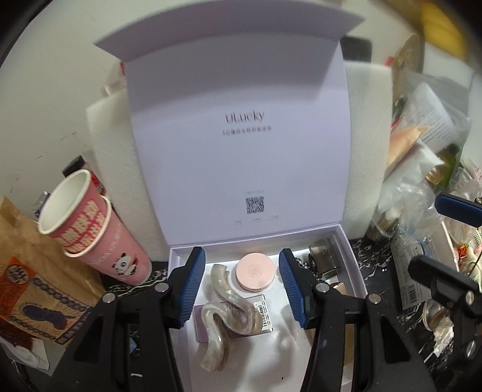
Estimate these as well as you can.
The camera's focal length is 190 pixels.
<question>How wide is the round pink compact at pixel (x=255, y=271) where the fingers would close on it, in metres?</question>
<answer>0.052</answer>
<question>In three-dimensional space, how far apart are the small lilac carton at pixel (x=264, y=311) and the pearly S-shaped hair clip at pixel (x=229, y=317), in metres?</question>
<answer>0.051</answer>
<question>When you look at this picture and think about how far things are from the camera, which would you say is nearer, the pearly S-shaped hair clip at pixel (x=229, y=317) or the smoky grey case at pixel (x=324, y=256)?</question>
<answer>pearly S-shaped hair clip</answer>
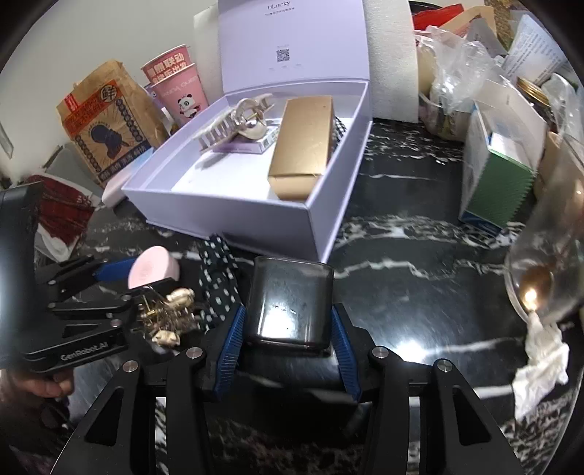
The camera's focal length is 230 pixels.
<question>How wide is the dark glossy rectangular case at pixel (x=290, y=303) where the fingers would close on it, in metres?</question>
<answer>0.042</answer>
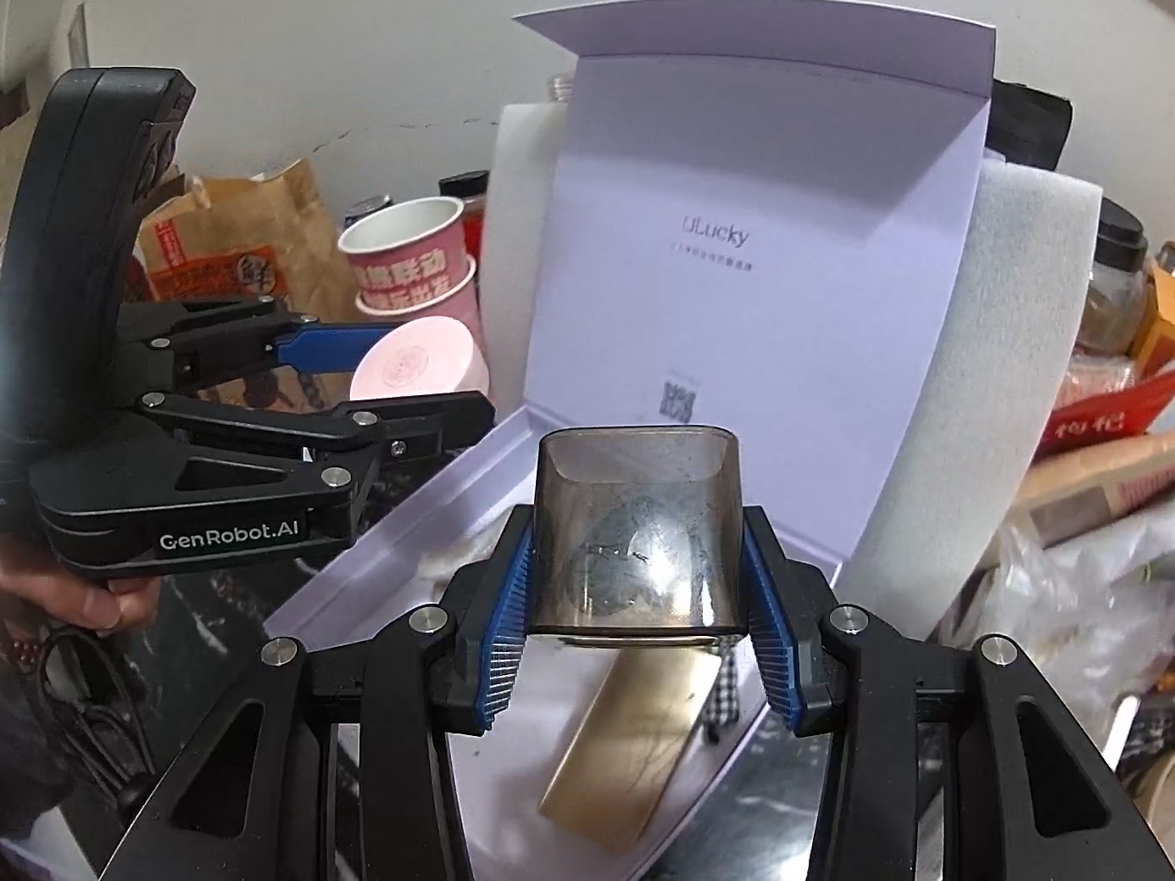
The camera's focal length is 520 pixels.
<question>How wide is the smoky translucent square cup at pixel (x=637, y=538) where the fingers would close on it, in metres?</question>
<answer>0.044</answer>
